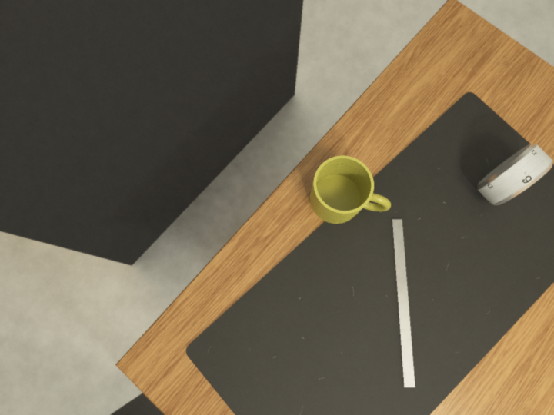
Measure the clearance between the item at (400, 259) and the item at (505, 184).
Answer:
10.3 cm
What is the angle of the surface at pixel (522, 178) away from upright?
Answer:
61°
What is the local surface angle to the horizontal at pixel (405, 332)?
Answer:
1°
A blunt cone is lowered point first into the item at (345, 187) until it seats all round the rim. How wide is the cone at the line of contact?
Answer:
6.6 cm
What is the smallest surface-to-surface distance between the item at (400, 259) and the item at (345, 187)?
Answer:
2.7 cm
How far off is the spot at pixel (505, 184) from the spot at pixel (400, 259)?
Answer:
15.4 cm
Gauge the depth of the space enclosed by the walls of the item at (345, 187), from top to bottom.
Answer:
6.1 cm
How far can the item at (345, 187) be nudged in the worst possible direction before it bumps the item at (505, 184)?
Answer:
11.9 cm
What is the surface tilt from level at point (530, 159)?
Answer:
2°
